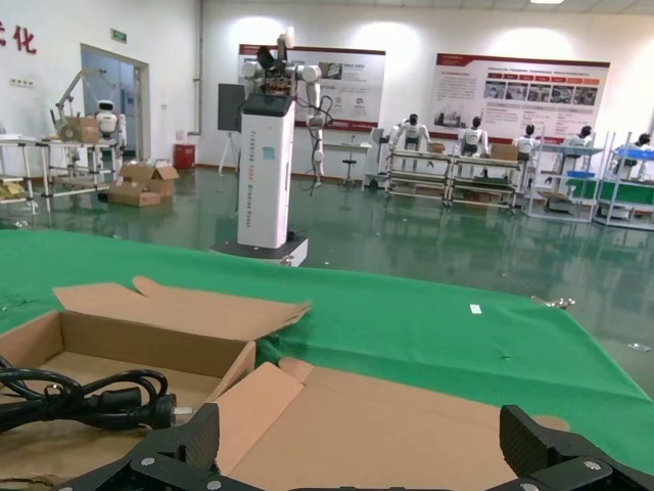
**Question:** At what distance from the camera does the spot at pixel (270, 89) appear? (in metres) Answer in a sentence.
**Answer:** Relative to the camera, the spot at pixel (270, 89) sits at a depth of 2.59 m.

**Question:** Do you think the spot at pixel (529, 257) or the spot at pixel (43, 94) is closer to the camera? Answer in a sentence.
**Answer:** The spot at pixel (529, 257) and the spot at pixel (43, 94) differ in depth, and the closer of them is the spot at pixel (529, 257).

**Question:** Can you estimate how far the spot at pixel (92, 211) is from the spot at pixel (43, 94)? (in metres) Answer in a sentence.
**Answer:** Measured in 3D, the distance from the spot at pixel (43, 94) to the spot at pixel (92, 211) is 1.72 m.

**Question:** From where this photo was taken, how far away is the spot at pixel (100, 116)? (in metres) Answer in a sentence.
**Answer:** Looking through the camera, the spot at pixel (100, 116) is about 4.74 m away.

**Question:** From the camera, how far is the spot at pixel (442, 231)? (in metres) Answer in a sentence.
**Answer:** Relative to the camera, the spot at pixel (442, 231) sits at a depth of 4.51 m.

**Question:** What is the depth value of the spot at pixel (92, 211)? (in metres) Answer in a sentence.
**Answer:** Along the camera's viewing axis, the spot at pixel (92, 211) is 4.25 m out.

